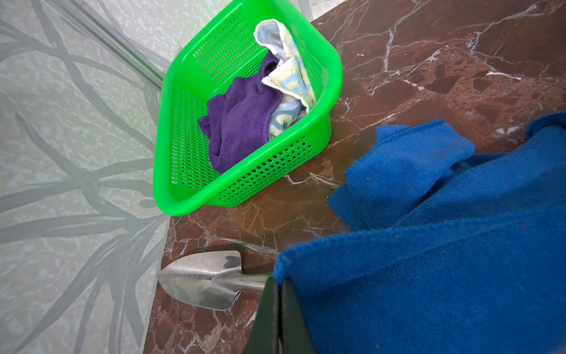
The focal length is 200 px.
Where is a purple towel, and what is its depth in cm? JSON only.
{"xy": [234, 124], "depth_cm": 26.0}
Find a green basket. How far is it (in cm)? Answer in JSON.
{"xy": [223, 54], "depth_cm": 43.7}
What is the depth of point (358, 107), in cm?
27.6
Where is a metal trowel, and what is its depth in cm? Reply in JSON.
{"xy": [203, 279], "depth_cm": 27.4}
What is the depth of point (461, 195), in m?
0.13
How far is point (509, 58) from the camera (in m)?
0.21
